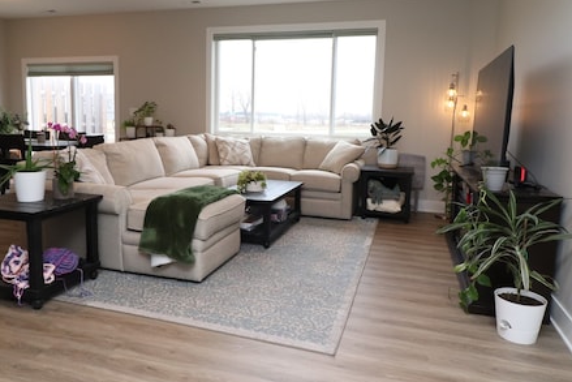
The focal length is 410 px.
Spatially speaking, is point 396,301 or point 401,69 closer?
point 396,301

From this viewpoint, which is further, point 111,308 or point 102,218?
point 102,218

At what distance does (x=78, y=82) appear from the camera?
21.8 ft

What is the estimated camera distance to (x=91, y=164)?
323cm

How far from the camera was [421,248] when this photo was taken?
3.84 meters

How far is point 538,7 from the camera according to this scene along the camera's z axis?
10.2 feet

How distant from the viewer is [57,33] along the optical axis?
6.50 meters

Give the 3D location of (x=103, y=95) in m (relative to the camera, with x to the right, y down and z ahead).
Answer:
(-2.95, -1.54, 6.56)

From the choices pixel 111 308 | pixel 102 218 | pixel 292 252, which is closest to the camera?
pixel 111 308

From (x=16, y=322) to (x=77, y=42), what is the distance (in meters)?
5.47

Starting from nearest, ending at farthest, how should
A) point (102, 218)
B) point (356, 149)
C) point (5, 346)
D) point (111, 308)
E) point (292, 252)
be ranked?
point (5, 346) → point (111, 308) → point (102, 218) → point (292, 252) → point (356, 149)

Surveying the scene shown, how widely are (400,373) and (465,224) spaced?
3.07ft

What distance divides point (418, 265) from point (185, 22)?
15.6 ft

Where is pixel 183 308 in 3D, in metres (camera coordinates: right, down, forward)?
(-0.62, 0.70, 2.53)

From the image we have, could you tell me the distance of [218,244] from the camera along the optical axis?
121 inches

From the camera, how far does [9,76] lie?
6.83 metres

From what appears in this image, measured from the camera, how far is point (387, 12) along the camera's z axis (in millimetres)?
5159

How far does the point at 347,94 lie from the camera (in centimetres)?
557

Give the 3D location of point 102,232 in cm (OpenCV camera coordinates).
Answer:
(-134, 30, 301)

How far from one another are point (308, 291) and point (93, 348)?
52.3 inches

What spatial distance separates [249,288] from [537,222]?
5.77ft

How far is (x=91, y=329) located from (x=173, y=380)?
70cm

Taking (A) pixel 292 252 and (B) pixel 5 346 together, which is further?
(A) pixel 292 252
